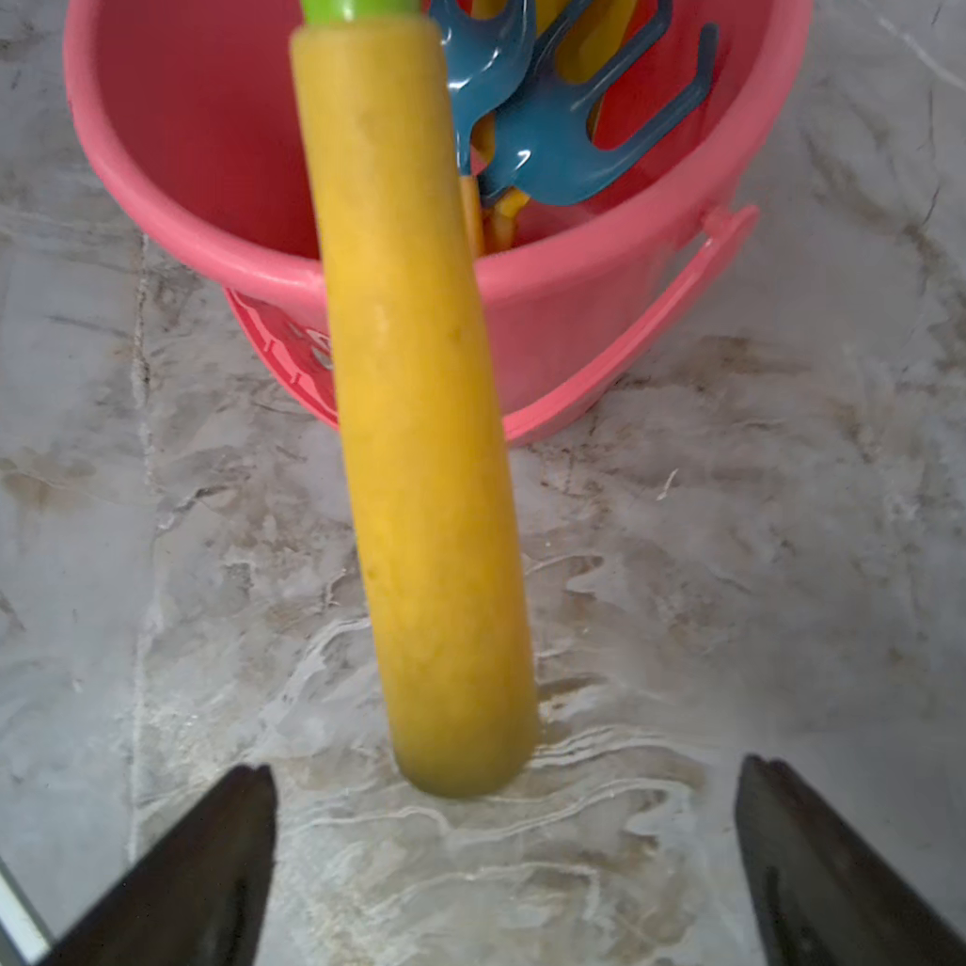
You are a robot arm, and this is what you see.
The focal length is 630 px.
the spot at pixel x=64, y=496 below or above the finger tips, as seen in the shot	above
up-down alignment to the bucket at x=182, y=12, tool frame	up: 111 mm
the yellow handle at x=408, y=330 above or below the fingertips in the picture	above
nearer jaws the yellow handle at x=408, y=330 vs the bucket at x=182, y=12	the yellow handle
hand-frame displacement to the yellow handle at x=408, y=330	left: 13 mm, up: 65 mm, forward: 9 mm
